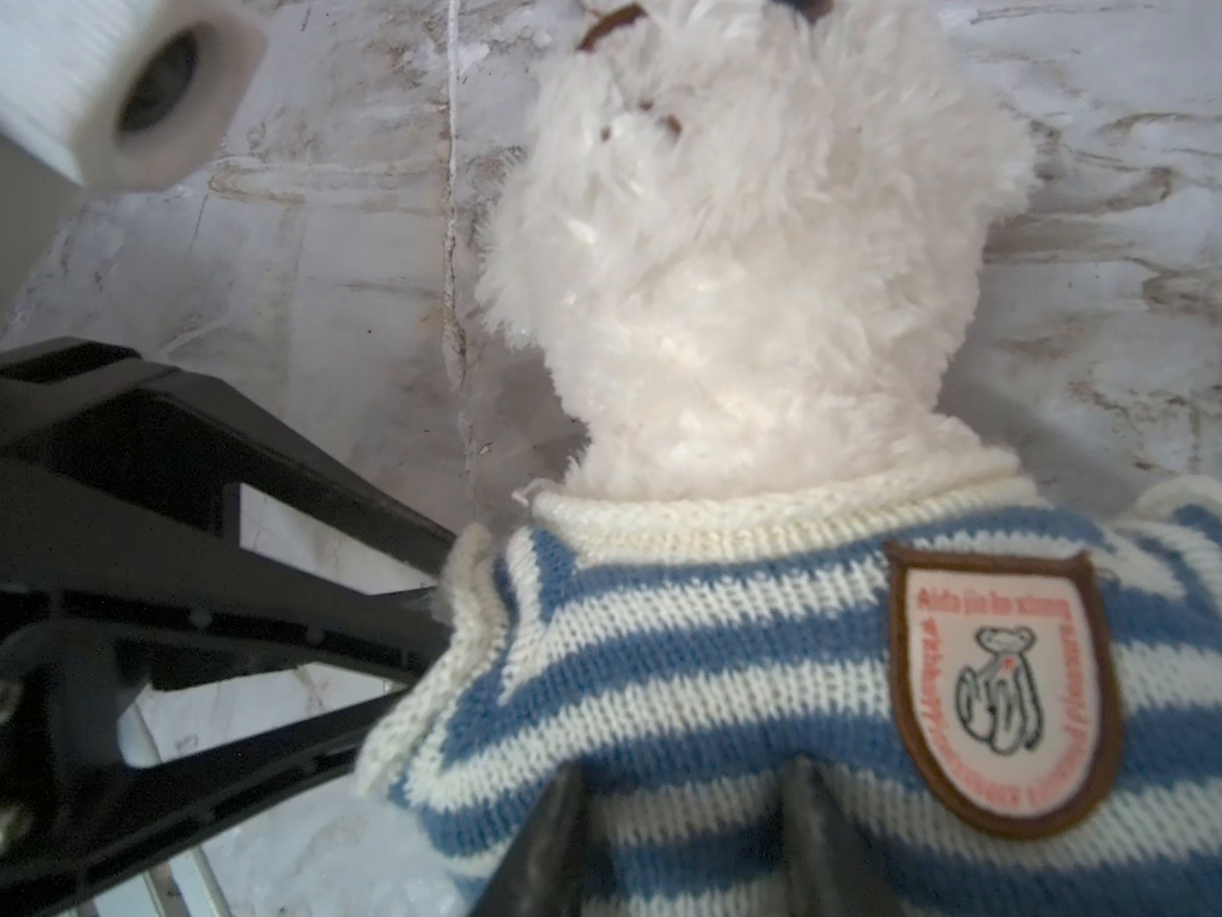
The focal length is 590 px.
If you cut the picture in two and binned the half with the badge, which half, left or right, did you bin?
(A) left (B) right
B

If the badge were pushed to the left in the image, would it end up nearer the photo's centre?
(A) yes (B) no
A

